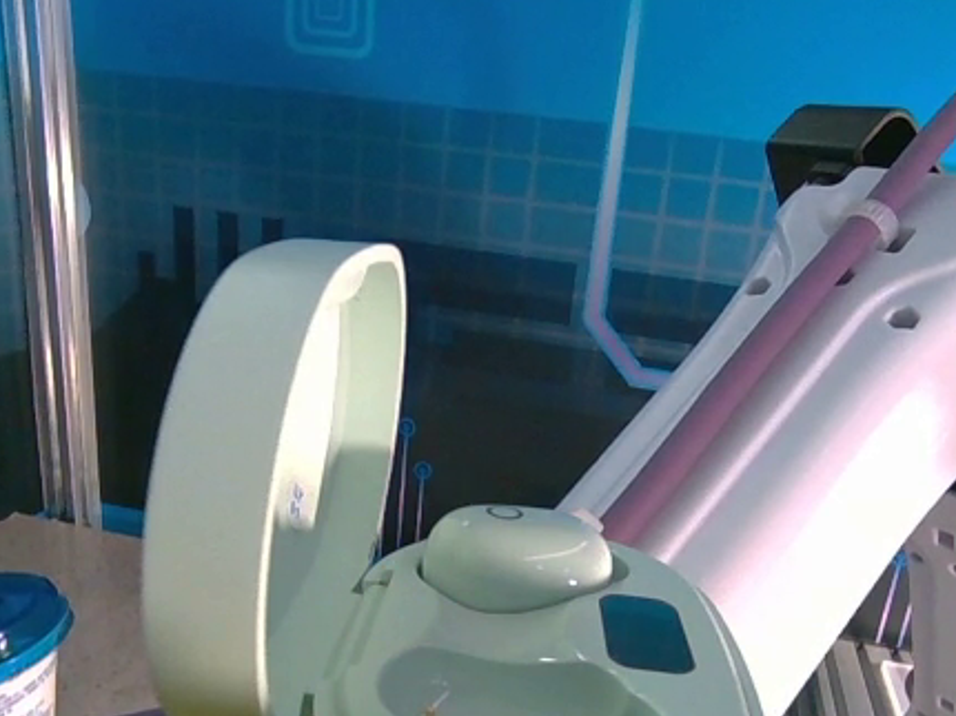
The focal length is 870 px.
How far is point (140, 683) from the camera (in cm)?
60.0
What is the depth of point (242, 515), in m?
0.077
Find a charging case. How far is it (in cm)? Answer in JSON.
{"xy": [524, 697], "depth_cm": 8.6}
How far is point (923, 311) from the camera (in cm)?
16.7
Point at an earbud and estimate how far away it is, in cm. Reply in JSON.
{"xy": [506, 561], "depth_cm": 9.6}
